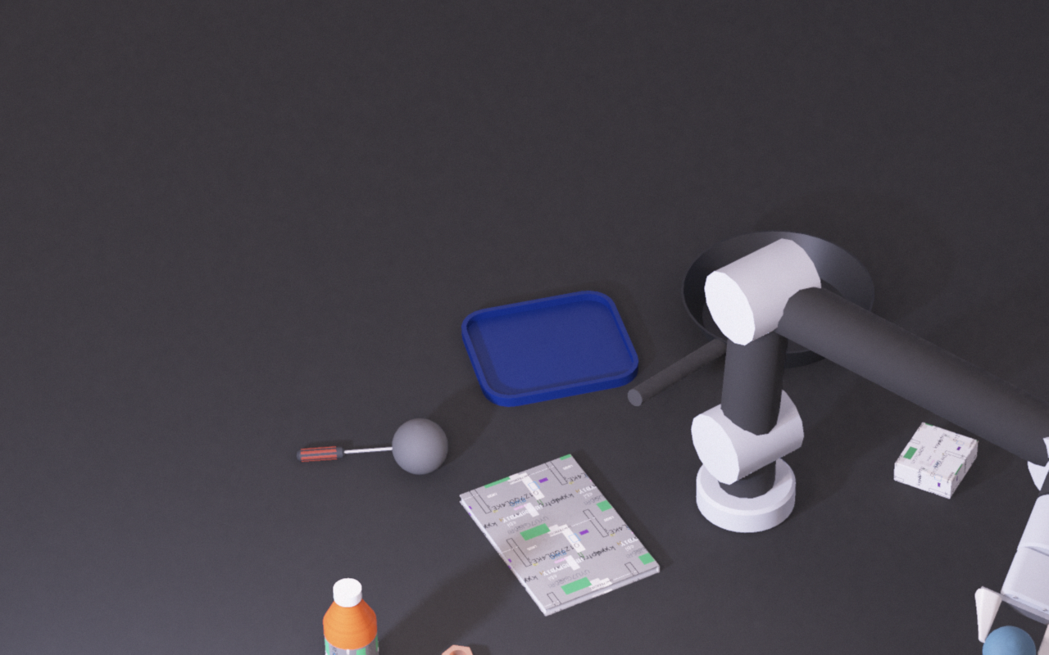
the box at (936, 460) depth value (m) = 4.0
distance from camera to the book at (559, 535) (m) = 3.9
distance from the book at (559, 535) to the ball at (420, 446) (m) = 0.2
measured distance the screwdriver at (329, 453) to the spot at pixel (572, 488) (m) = 0.3
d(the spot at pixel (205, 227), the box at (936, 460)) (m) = 1.0
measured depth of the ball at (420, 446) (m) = 4.0
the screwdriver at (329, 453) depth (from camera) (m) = 4.0
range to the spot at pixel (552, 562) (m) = 3.9
